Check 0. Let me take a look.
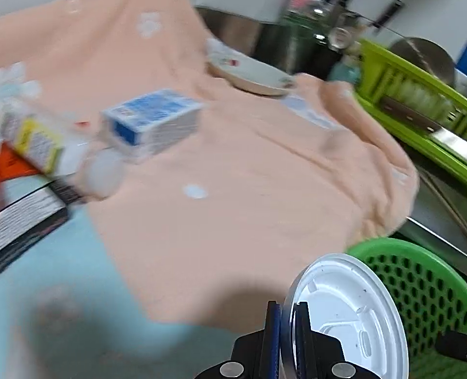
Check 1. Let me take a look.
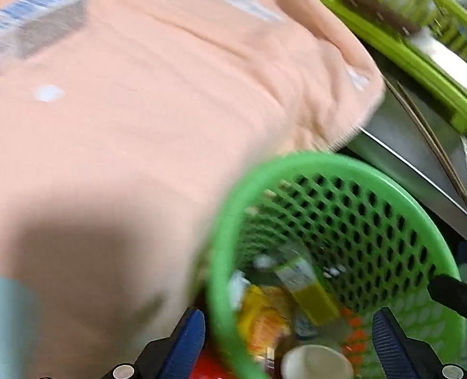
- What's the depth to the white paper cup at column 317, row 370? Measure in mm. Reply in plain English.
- It's 275 mm away.
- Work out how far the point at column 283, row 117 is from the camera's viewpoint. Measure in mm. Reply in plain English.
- 257 mm from the camera.
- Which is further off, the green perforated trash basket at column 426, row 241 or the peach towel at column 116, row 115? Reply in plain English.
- The green perforated trash basket, it's more distant.
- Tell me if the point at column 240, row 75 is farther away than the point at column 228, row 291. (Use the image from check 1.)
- Yep.
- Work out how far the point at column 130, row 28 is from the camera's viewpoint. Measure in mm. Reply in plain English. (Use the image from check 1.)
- It's 258 mm away.
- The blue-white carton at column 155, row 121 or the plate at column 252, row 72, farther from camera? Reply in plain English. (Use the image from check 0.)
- The plate lies farther out.
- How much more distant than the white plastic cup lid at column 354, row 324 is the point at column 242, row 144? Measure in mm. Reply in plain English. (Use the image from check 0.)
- About 245 mm.
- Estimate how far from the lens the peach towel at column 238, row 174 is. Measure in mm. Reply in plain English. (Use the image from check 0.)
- The depth is 328 mm.
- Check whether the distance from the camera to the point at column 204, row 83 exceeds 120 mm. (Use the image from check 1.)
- Yep.
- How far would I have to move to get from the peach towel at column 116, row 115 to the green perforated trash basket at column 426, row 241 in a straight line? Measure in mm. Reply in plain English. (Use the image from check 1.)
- About 329 mm, straight-line.
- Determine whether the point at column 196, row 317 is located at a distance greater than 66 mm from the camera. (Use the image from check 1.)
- Yep.
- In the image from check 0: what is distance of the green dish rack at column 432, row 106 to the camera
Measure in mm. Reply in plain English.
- 460 mm or so.
